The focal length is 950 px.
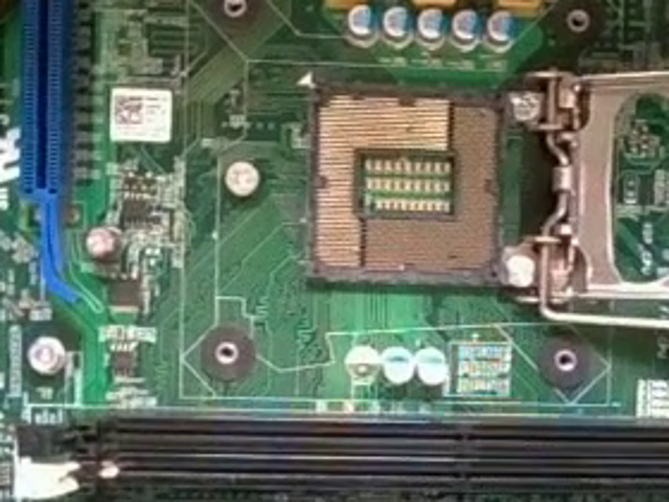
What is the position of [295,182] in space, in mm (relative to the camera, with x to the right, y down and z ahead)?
(-8, -15, 208)

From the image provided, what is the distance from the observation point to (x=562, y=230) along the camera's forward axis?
0.658 feet

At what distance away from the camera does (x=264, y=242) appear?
0.208 m

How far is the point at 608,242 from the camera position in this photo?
7.89 inches

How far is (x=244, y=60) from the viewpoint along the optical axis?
0.209m

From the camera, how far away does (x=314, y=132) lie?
206 mm

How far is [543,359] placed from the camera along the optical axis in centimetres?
20.7

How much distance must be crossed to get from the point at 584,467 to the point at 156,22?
13.4 cm

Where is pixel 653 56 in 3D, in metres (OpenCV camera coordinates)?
(0.070, -0.043, 0.209)

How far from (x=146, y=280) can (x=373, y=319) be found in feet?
0.164

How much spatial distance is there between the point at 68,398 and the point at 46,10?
82 mm

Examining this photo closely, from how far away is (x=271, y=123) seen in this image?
20.8 centimetres

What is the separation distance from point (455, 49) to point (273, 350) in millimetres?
77

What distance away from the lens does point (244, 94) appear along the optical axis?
209 mm

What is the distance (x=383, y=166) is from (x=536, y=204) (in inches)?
1.37

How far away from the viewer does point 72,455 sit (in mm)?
192

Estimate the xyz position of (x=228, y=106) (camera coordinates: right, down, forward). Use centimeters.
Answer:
(-2.3, -3.1, 20.8)

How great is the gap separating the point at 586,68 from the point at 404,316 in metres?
0.068
